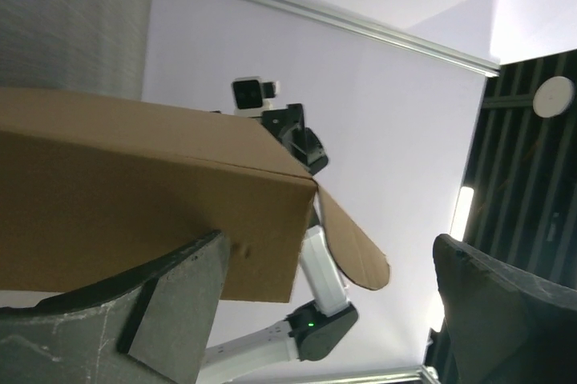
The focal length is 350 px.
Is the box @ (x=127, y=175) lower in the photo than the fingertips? no
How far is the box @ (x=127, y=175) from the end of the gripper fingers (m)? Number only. 0.082
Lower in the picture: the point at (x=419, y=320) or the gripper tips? the point at (x=419, y=320)
